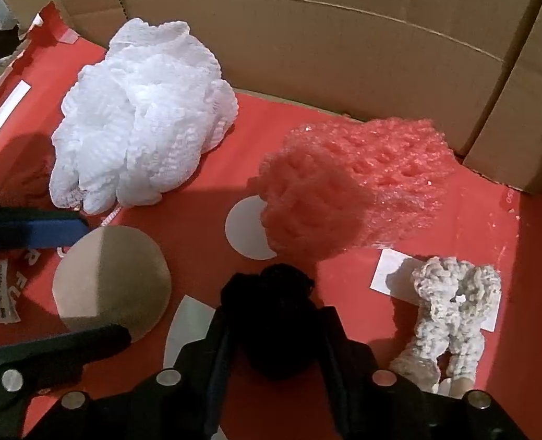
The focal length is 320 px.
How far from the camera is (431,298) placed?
103 millimetres

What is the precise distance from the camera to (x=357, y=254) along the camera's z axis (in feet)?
0.456

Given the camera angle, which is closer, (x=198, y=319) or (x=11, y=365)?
(x=11, y=365)

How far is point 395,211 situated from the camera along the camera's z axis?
9.9 centimetres

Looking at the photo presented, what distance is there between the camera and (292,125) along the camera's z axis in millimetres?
169

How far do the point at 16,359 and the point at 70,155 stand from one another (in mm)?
87

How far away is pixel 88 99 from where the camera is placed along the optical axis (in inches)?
4.13

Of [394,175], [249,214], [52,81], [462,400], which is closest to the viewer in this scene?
[462,400]

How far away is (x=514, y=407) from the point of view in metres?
0.090

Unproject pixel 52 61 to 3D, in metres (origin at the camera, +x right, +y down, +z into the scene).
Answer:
(-0.159, -0.119, 0.175)

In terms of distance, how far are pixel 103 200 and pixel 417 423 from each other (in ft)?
0.464

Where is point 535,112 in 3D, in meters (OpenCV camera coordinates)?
(0.115, -0.049, 0.100)

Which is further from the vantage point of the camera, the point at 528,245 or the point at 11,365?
the point at 528,245

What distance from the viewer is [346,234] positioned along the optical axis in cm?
9.7

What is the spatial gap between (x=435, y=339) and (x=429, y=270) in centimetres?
2.8

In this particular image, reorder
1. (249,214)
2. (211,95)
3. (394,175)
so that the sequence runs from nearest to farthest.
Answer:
(394,175), (211,95), (249,214)

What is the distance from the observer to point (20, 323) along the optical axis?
132 mm

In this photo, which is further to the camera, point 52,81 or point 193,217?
point 52,81

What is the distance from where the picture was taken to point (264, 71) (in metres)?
0.166

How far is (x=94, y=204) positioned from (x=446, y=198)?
169 mm

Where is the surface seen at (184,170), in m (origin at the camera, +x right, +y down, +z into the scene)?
(-0.037, -0.022, 0.136)

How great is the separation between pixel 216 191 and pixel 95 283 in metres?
0.072

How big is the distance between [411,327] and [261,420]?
0.073 metres
